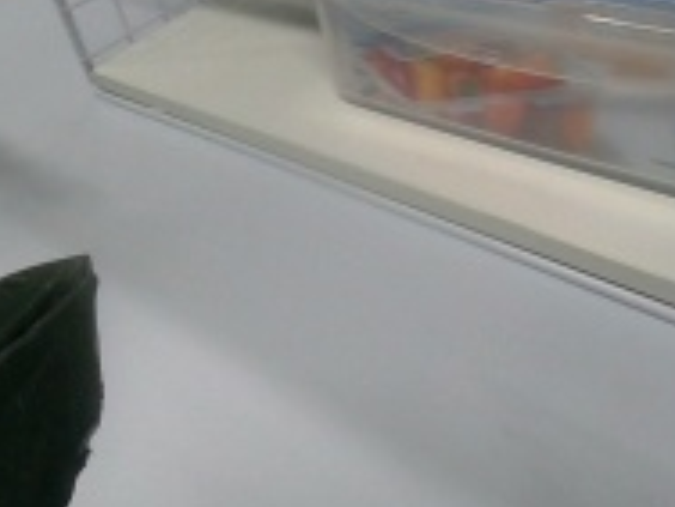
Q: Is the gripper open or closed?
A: Can't tell; only one dark part shows
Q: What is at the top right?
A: A clear plastic container
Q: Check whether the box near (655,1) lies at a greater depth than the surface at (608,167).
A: No.
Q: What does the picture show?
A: A blurry view of a clear plastic container with orange and red items inside, on a cream-coloured shelf against a pale grey surface, with a dark object at the lower left.
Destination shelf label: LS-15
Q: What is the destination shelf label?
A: LS-15
